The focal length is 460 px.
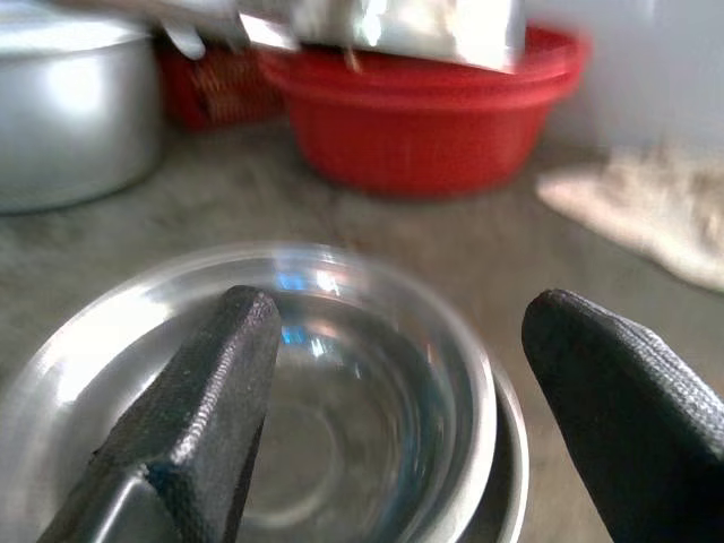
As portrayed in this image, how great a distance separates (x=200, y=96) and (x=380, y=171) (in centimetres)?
25.5

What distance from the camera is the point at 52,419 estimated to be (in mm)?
156

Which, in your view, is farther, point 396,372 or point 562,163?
point 562,163

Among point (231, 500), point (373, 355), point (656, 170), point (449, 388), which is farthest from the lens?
point (656, 170)

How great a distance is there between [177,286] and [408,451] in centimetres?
11.8

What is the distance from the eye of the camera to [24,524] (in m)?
0.13

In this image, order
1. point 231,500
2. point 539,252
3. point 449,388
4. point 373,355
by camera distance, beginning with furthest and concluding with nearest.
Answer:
point 539,252 > point 373,355 > point 449,388 > point 231,500

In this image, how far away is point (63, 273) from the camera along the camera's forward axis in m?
0.30

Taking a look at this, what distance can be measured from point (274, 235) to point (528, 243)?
0.619 ft

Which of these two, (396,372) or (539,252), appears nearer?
(396,372)

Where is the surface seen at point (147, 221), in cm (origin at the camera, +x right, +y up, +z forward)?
(-16.8, 3.5, 35.5)

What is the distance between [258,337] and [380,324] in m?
0.12

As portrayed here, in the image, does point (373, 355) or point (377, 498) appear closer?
point (377, 498)

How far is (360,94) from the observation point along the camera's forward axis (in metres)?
0.31

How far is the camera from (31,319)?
0.26 meters

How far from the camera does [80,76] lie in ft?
1.02

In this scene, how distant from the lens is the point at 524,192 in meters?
0.41

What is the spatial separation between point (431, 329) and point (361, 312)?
3.4 centimetres

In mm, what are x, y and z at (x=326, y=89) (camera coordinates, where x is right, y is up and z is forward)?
(-26, 122, 318)

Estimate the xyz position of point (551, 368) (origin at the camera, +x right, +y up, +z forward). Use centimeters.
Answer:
(3.7, -2.0, 9.1)

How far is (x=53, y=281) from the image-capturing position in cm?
29.1

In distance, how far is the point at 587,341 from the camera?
7.9cm

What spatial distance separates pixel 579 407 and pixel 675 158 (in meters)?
0.45
